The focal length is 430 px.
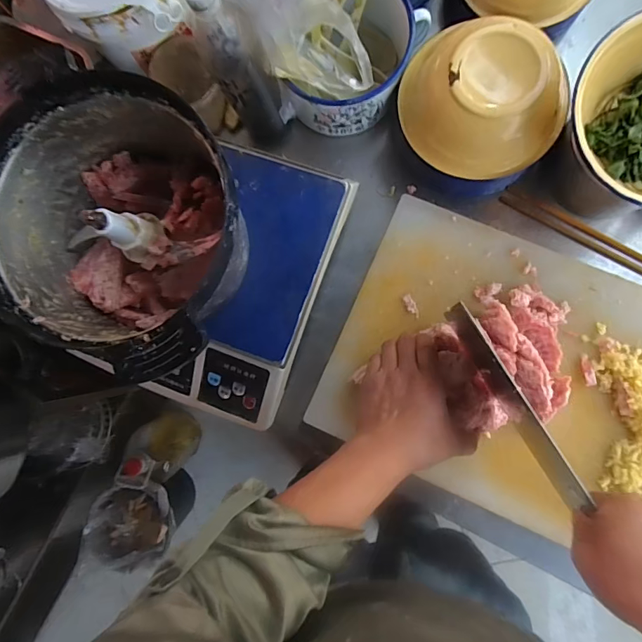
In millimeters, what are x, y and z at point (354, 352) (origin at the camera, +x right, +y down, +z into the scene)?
(42, 41, 573)

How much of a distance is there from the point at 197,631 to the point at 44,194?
39.4 cm

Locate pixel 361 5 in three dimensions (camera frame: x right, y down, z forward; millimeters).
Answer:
(47, -386, 525)

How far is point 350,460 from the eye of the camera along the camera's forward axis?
39.5cm

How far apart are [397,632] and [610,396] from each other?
15.86 inches

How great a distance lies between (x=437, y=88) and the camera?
1.607 ft

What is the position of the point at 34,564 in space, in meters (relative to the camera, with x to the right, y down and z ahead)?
(-0.681, 0.574, 0.976)

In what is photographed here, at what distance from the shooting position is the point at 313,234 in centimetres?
47.9

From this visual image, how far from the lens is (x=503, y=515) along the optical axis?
548mm

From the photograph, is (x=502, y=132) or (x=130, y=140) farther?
(x=502, y=132)

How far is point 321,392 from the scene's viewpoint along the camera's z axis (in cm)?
56.6

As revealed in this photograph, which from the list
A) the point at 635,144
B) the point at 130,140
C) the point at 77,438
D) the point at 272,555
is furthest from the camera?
the point at 77,438

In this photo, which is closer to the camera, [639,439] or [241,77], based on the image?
[241,77]

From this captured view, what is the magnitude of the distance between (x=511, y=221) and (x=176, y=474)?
115.8cm

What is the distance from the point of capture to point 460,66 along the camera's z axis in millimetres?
476

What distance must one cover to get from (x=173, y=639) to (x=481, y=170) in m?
0.550

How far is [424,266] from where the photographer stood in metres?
0.563

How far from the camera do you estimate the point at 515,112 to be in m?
0.492

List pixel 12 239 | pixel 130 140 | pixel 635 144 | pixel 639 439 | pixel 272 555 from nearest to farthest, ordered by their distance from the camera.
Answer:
pixel 272 555
pixel 12 239
pixel 130 140
pixel 635 144
pixel 639 439

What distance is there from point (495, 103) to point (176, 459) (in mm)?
1220

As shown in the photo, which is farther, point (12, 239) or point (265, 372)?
point (265, 372)

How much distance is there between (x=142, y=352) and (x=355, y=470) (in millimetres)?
211

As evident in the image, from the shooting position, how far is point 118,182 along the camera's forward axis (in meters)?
0.430
